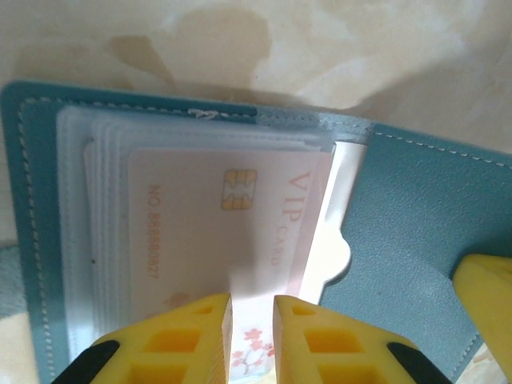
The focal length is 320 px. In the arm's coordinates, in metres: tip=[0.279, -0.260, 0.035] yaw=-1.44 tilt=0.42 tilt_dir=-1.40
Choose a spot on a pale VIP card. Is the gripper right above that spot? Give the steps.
Pale VIP card: at (208, 240)
Where the gripper would land: (244, 294)
Error right in the picture ≈ -0.011 m
Error up in the picture ≈ 0.024 m
Picture right, in the arm's axes = (cos(yaw), sin(yaw)) = (cos(-1.44), sin(-1.44)) = (0.130, -0.991)
Picture up, in the arm's axes = (-sin(yaw), cos(yaw)) = (0.991, 0.130)
Move = error right · picture right + error up · picture up = -0.011 · (0.130, -0.991) + 0.024 · (0.991, 0.130) = (0.022, 0.014) m
Target = tip + move = (0.279, -0.260) + (0.022, 0.014) = (0.301, -0.246) m
Distance to move = √(0.022² + 0.014²) = 0.026 m
Lined up (within 0.02 m)? 0.026 ≥ 0.02, so no
